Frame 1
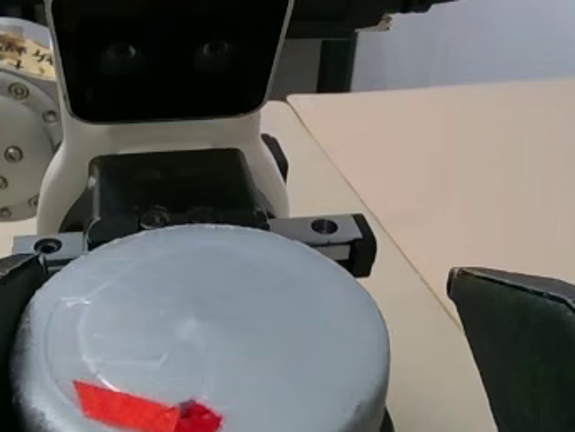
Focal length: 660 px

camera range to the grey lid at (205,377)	72 mm
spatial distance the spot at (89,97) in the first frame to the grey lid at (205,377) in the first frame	73 mm
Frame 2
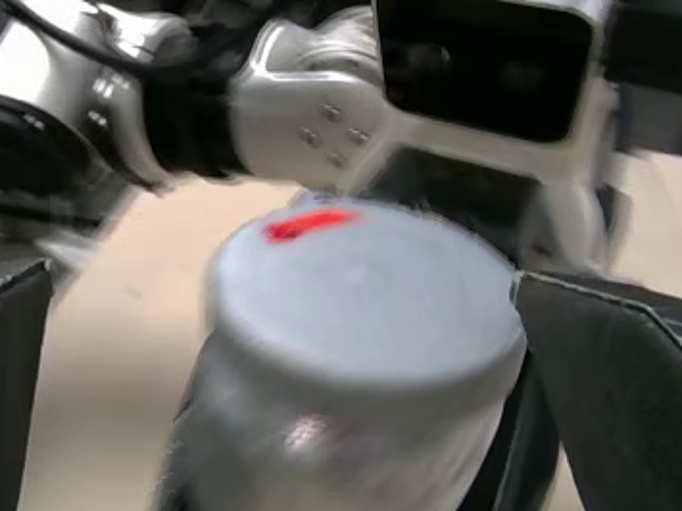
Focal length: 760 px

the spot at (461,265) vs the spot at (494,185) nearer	the spot at (461,265)
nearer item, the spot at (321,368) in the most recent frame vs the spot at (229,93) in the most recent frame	the spot at (321,368) in the most recent frame
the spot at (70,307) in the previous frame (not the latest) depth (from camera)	80 mm
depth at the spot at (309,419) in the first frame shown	69 mm
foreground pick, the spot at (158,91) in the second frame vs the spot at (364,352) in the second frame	the spot at (364,352) in the second frame
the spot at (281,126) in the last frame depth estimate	258 mm
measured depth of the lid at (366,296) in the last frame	109 mm
